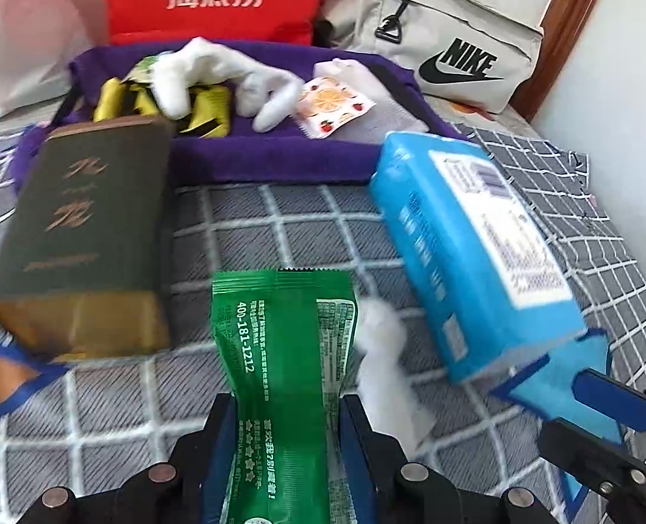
Quick check: how far is the spot at (509, 137) from the spot at (203, 488)? I need it in mm.
528 mm
What depth would a depth sensor at the camera report for the spot at (272, 463)? I need it in mm.
104 mm
The spot at (372, 37) vs the spot at (314, 452), which is nearer the lens?
The spot at (314, 452)
Can you tell how far the spot at (66, 127) is from the camera? I need it in mm.
161 mm
Please determine whether the spot at (203, 488) is closer to the camera than the spot at (254, 161). (Y/N)
Y
What distance is the spot at (509, 137) from the camera at? I need it in mm.
442 mm
